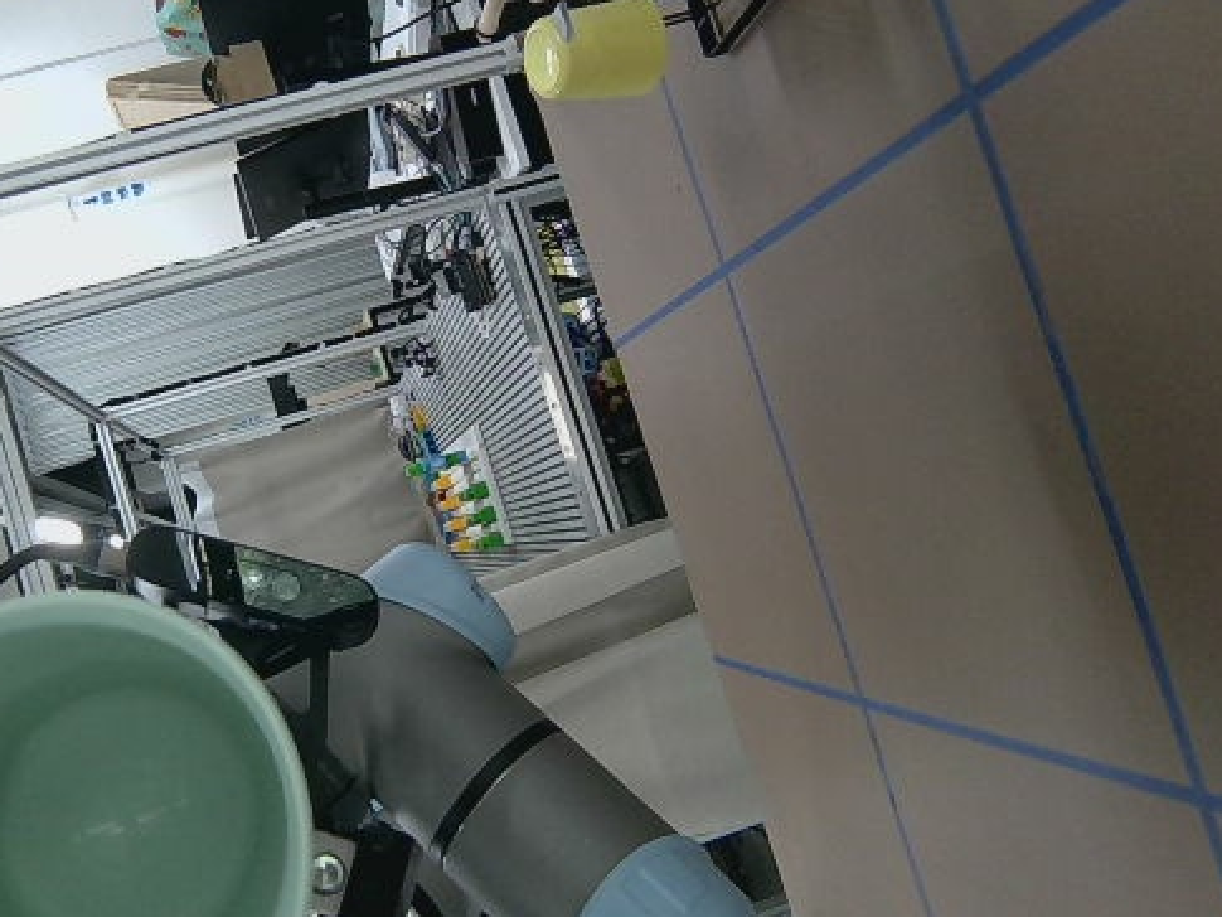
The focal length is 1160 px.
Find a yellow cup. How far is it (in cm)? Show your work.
Pixel: (608, 54)
Endpoints: (524, 67), (665, 39)
Apparent span = √((665 − 524)² + (67 − 39)²) = 144 px
Physical span ≈ 10.3 cm
Distance from the camera = focal length × physical span / apparent span = 1160 × 10.3 / 144 = 83.0 cm
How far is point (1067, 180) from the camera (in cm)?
58.5
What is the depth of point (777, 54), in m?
0.833
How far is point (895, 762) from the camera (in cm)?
99.5
